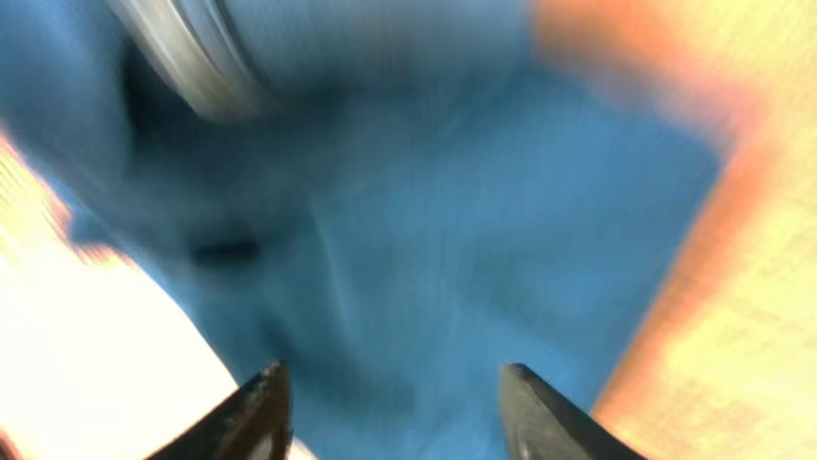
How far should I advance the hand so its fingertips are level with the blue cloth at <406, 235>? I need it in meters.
0.083 meters
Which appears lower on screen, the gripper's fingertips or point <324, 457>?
point <324, 457>
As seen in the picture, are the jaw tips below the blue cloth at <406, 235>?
yes
